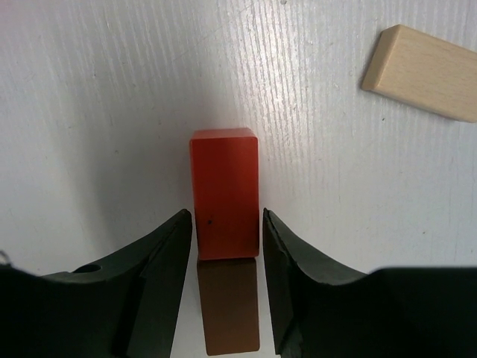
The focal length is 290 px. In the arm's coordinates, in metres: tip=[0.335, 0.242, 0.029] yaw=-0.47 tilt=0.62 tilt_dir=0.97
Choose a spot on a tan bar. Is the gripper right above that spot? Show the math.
Tan bar: pixel (419, 70)
Spot straight below the gripper: (226, 215)
Offset right in the picture ≈ 0.091 m
Offset up in the picture ≈ 0.071 m
Picture right, in the arm's axes = (cos(yaw), sin(yaw)) = (cos(-0.47), sin(-0.47)) = (0.892, -0.453)
Picture up, in the arm's axes = (-sin(yaw), cos(yaw)) = (0.453, 0.892)
Move = offset right × picture right + offset up × picture up = 0.091 × (0.892, -0.453) + 0.071 × (0.453, 0.892) = (0.113, 0.022) m
Target = tip + move = (0.335, 0.242) + (0.113, 0.022) = (0.448, 0.264) m
Length of the move = √(0.113² + 0.022²) = 0.115 m
Lined up (within 0.02 m)? 0.115 ≥ 0.02, so no
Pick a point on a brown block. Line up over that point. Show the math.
Brown block: pixel (227, 281)
Spot straight below the gripper: (226, 215)
Offset right in the picture ≈ 0.000 m
Offset up in the picture ≈ -0.031 m
Picture right, in the arm's axes = (cos(yaw), sin(yaw)) = (cos(-0.47), sin(-0.47)) = (0.892, -0.453)
Picture up, in the arm's axes = (-sin(yaw), cos(yaw)) = (0.453, 0.892)
Move = offset right × picture right + offset up × picture up = 0.000 × (0.892, -0.453) + (-0.031) × (0.453, 0.892) = (-0.014, -0.028) m
Target = tip + move = (0.335, 0.242) + (-0.014, -0.028) = (0.321, 0.214) m
Length of the move = √((-0.014)² + (-0.028)²) = 0.031 m
Lined up before the move (within 0.02 m)? 0.031 ≥ 0.02, so no
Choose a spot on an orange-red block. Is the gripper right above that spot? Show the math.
Orange-red block: pixel (224, 154)
Spot straight below the gripper: (226, 215)
Offset right in the picture ≈ -0.002 m
Offset up in the picture ≈ 0.034 m
Picture right, in the arm's axes = (cos(yaw), sin(yaw)) = (cos(-0.47), sin(-0.47)) = (0.892, -0.453)
Picture up, in the arm's axes = (-sin(yaw), cos(yaw)) = (0.453, 0.892)
Move = offset right × picture right + offset up × picture up = -0.002 × (0.892, -0.453) + 0.034 × (0.453, 0.892) = (0.014, 0.031) m
Target = tip + move = (0.335, 0.242) + (0.014, 0.031) = (0.349, 0.273) m
Length of the move = √(0.014² + 0.031²) = 0.034 m
Lined up (within 0.02 m)? 0.034 ≥ 0.02, so no
